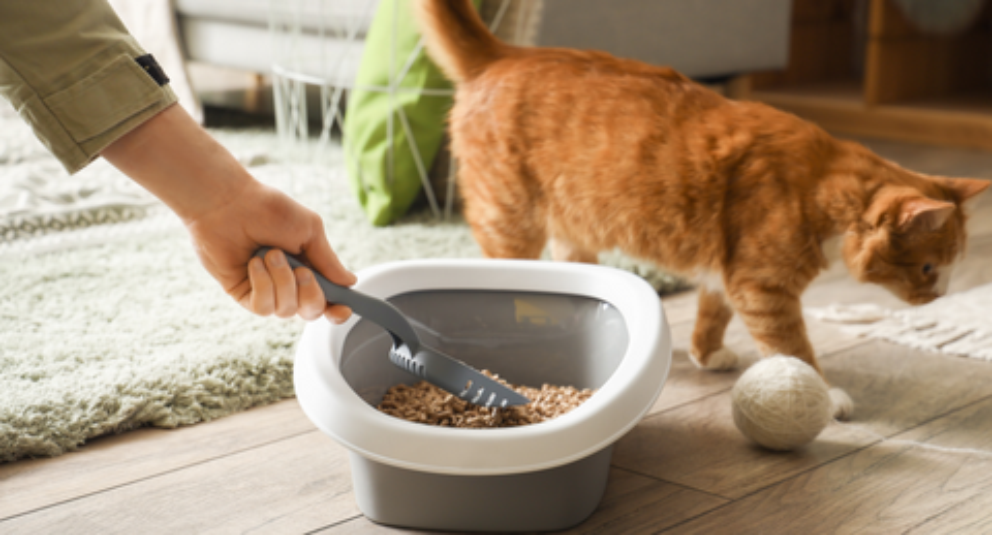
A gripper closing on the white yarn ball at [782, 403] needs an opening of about 0.091 meters.
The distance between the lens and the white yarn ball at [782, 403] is 1.199 meters.
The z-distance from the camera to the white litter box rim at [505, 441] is 1.026 meters.
